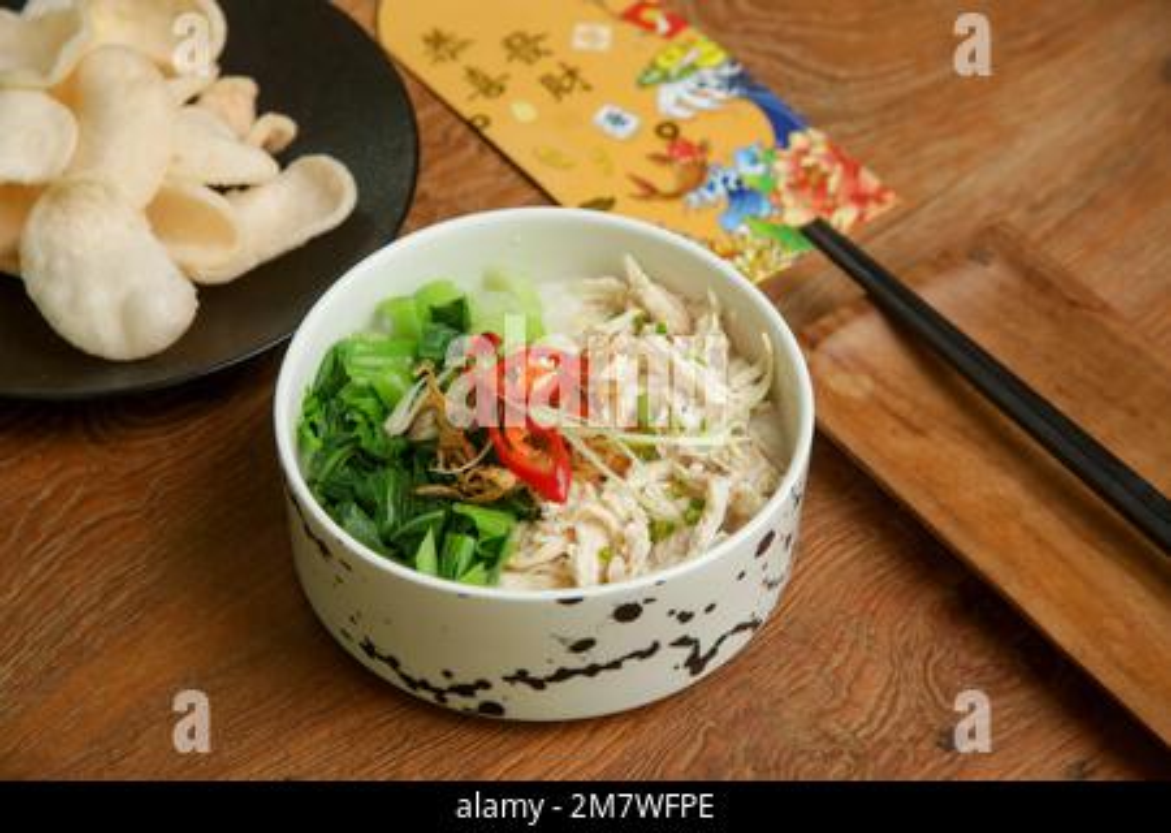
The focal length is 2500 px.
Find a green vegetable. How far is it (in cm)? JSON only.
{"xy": [402, 464], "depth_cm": 68.2}
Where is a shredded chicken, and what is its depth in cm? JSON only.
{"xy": [654, 472], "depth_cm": 67.8}
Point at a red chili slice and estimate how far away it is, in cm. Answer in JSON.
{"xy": [537, 459], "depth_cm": 66.9}
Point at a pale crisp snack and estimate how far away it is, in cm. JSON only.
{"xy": [102, 274], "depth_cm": 71.6}
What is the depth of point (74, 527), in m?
0.72
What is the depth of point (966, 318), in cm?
76.0
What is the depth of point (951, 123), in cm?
84.8
